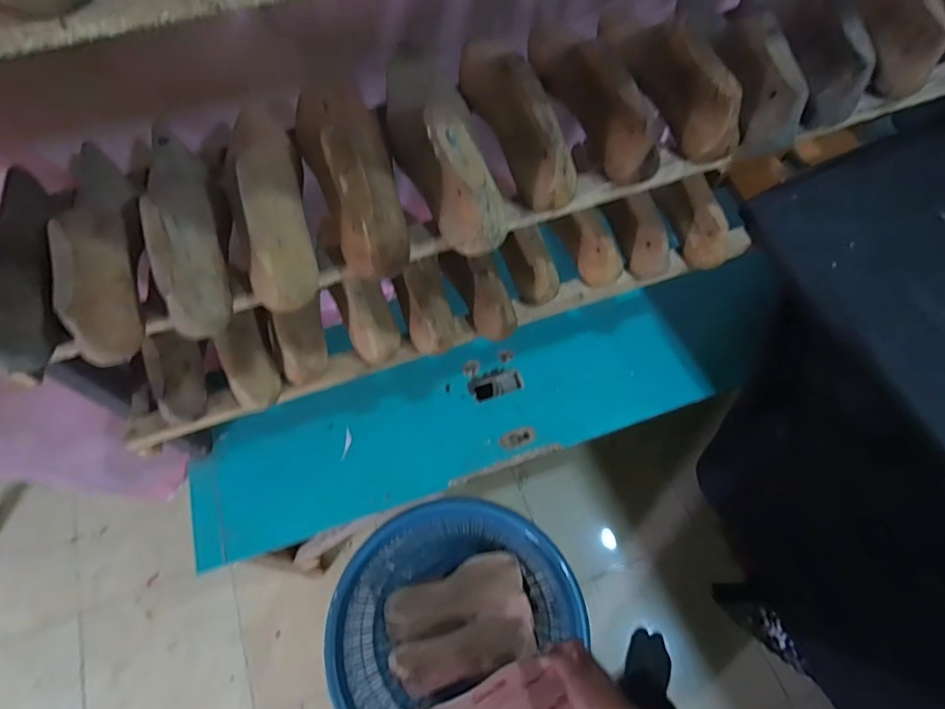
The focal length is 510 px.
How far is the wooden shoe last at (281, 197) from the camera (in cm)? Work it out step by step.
Endpoints: (253, 106), (291, 312)
True size: about 18.6 cm
Size in pixels = sqrt((291 - 253)^2 + (312 - 106)^2) = 209 px
Distance from the camera = focal length * true size / size in pixels = 510 * 18.6 / 209 = 45.4 cm
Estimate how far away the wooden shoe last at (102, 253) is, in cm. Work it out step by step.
Endpoints: (87, 141), (100, 366)
True size: about 20.2 cm
Size in pixels = sqrt((100 - 87)^2 + (366 - 141)^2) = 225 px
Distance from the camera = focal length * true size / size in pixels = 510 * 20.2 / 225 = 45.8 cm
